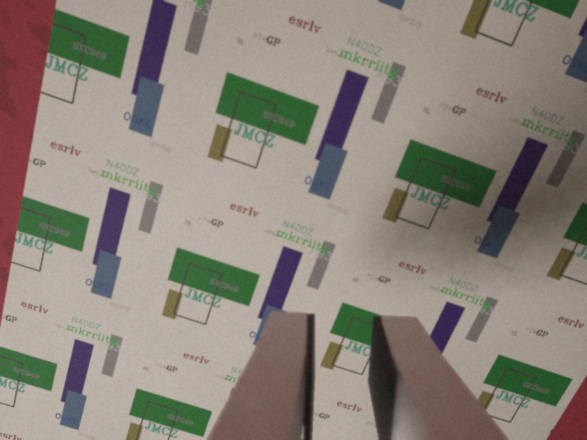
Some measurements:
Q1. What's the distance from my viewpoint to the surface at (186,202)? (in cm)
A1. 15.1

Q2. Is distance camera to the surface at (112,258) smaller than 34 cm? (Y/N)
A2. Y.

Q3. Give me the depth of the surface at (107,379). (in cm)
A3. 17.3

